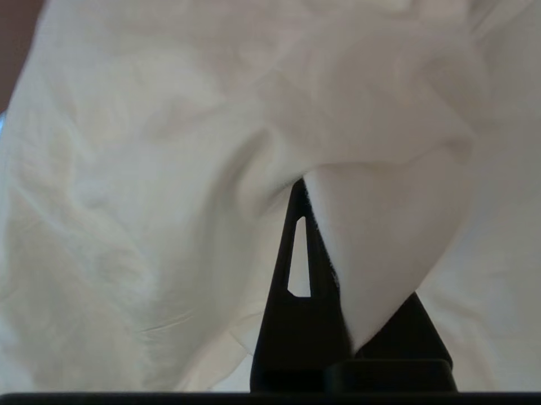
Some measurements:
what is distance of pixel (535,99) to the camera
=> 22.9 cm
How far apart are pixel (535,99) and pixel (539,324) in real space, point to point?
=> 16.2 cm
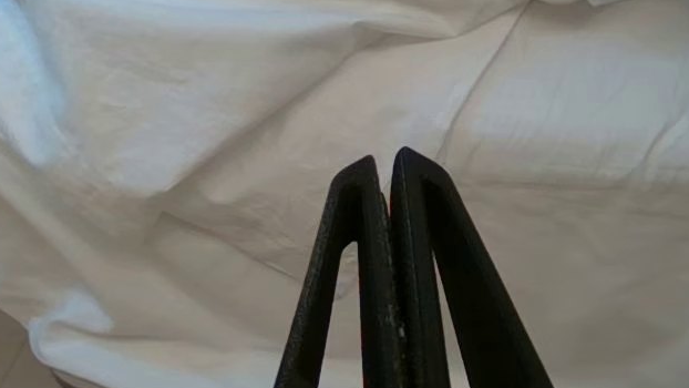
what is distance of pixel (680,272) to the camera
=> 43.0 cm
How far apart are pixel (333,27) and pixel (680,272) in real space, point to point?
=> 24.7 cm
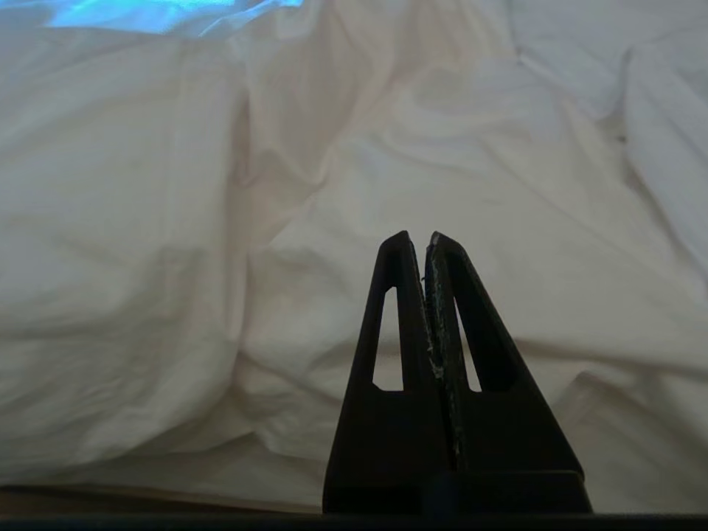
what is distance of the duvet at (505,184) to the camera
=> 28.1 cm
How far apart are pixel (85,181) and the duvet at (505,184) in real space, point to point?
=> 24.2 cm
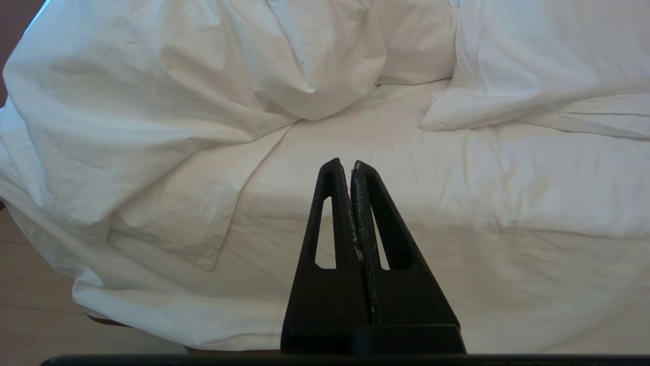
what is distance of pixel (505,204) to the camera
=> 33.5 cm
How far apart are pixel (543,30) and the wide low white-bedded bed at (457,213) in real space, point to point?
=> 26.1 cm
